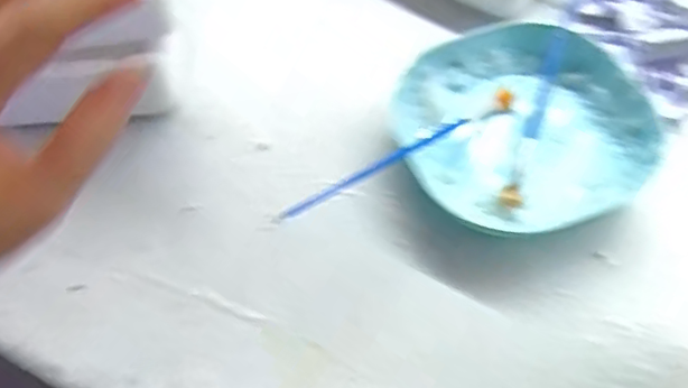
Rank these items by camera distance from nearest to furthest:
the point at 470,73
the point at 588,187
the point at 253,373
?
the point at 253,373, the point at 588,187, the point at 470,73

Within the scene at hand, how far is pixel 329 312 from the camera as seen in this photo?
331mm

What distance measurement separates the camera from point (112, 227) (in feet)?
1.18

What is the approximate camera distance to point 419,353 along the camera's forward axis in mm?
319

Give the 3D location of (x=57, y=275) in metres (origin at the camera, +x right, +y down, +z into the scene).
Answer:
(-0.147, 0.042, 0.350)

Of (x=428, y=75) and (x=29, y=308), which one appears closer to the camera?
(x=29, y=308)

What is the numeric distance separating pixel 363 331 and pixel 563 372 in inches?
3.66

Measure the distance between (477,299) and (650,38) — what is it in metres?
0.20

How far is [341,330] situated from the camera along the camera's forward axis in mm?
326

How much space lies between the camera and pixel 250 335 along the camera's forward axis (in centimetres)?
32.6

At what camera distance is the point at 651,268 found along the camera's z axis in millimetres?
336

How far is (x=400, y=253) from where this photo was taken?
1.138 ft

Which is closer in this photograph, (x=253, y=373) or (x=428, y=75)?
(x=253, y=373)

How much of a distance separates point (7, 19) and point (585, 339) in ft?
0.89

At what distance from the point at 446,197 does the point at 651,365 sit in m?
0.12

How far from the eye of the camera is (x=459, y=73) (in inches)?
15.85

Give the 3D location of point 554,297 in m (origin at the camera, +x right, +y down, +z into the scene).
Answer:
(0.102, 0.050, 0.331)

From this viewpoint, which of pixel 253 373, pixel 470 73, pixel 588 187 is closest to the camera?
pixel 253 373

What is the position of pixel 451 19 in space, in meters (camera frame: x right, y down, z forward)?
(0.073, -0.119, 0.465)

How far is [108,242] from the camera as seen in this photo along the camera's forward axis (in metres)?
0.36

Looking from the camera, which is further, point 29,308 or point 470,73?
point 470,73

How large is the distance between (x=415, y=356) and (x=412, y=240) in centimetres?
6.1

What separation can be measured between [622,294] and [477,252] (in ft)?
0.23
